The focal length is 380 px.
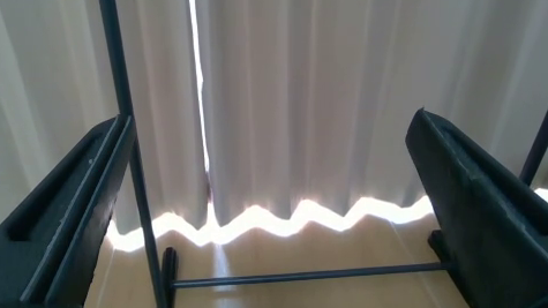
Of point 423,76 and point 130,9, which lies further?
point 423,76

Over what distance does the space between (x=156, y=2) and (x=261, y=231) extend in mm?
701

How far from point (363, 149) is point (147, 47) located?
24.70 inches

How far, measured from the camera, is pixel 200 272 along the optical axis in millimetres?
1021

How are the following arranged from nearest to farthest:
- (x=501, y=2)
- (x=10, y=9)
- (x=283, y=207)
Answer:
1. (x=10, y=9)
2. (x=501, y=2)
3. (x=283, y=207)

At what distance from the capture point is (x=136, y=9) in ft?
2.67

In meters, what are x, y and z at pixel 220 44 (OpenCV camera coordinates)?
(-0.123, -0.254, 0.851)

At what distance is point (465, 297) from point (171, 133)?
847 mm

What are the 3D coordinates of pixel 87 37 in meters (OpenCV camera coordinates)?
(-0.413, -0.258, 0.789)

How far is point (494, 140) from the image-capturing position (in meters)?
1.09

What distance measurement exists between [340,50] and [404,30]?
0.512 feet

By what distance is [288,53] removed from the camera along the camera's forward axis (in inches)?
34.15

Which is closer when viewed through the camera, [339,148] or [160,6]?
[160,6]

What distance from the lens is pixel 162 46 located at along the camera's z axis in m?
0.85

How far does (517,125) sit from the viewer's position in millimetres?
1079

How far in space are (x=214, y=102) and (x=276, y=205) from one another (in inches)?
15.11

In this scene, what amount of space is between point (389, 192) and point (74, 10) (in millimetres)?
960

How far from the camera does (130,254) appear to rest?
1057 millimetres

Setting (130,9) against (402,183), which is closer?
(130,9)

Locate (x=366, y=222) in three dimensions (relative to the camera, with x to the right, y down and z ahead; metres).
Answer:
(0.278, 0.205, 1.176)

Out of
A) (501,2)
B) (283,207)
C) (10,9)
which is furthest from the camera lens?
(283,207)

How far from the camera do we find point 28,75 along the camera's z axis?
825 millimetres

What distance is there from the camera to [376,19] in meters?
0.86
